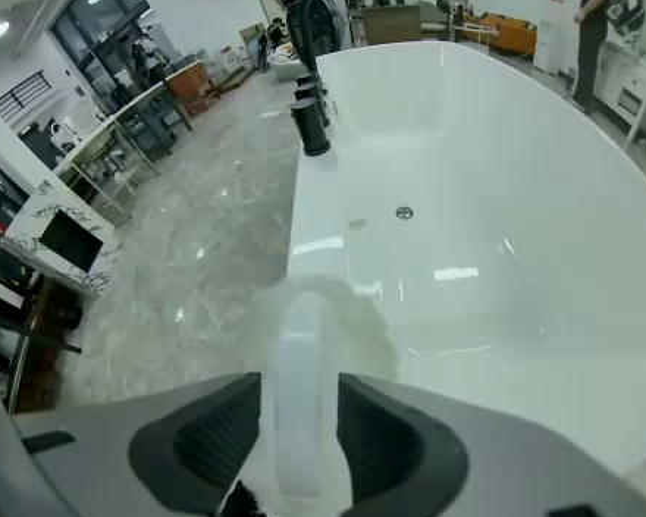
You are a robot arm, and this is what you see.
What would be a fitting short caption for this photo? Gripper beside a white bathtub indoors
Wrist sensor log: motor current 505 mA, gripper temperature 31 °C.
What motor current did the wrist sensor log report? The motor current was 505 mA.
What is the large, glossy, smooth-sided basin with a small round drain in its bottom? A bathtub
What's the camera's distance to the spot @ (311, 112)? Approx. 30.3 centimetres.
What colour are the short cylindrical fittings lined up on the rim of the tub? Black
